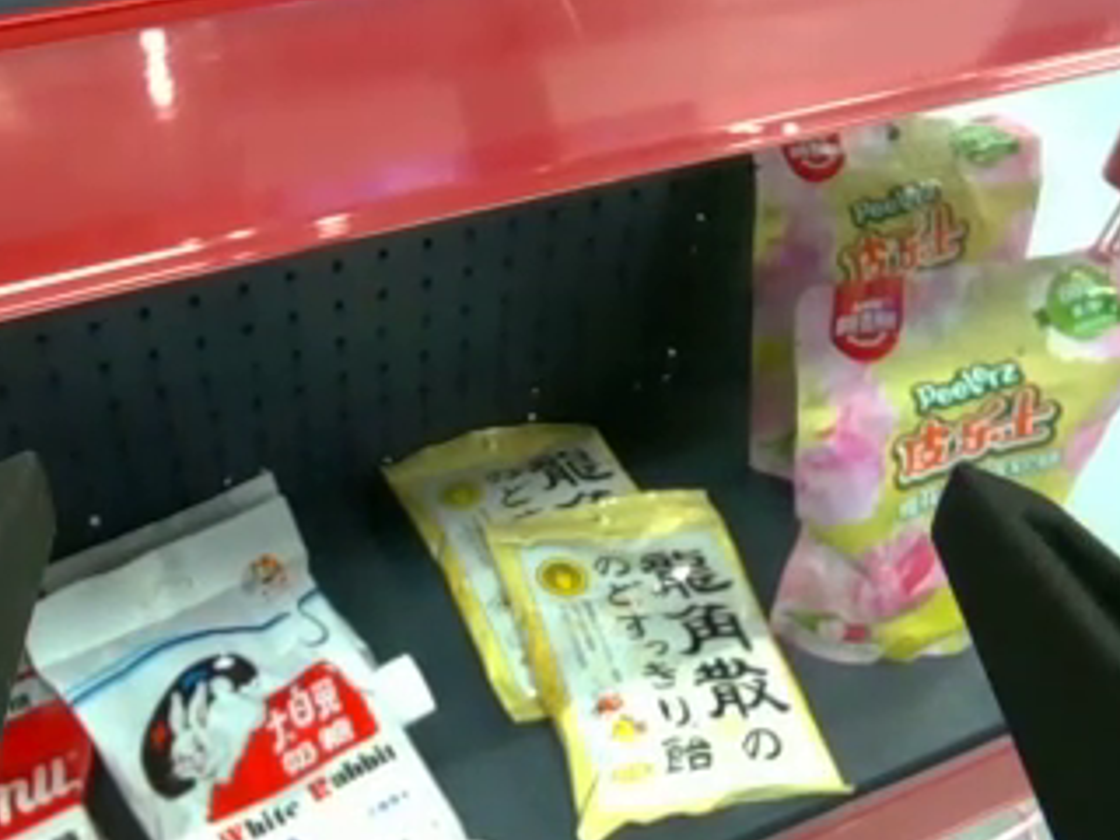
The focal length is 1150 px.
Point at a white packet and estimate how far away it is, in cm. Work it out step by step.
Pixel: (194, 649)
Opposite edges: (140, 820), (377, 700)
Size in the image = √((377 − 140)² + (820 − 700)²) = 266 px
Actual size ≈ 11.5 cm
Distance = focal length × actual size ÷ size in the image = 1150 × 11.5 ÷ 266 = 49.7 cm
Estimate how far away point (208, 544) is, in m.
0.562
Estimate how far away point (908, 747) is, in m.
0.563
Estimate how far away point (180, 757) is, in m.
0.498
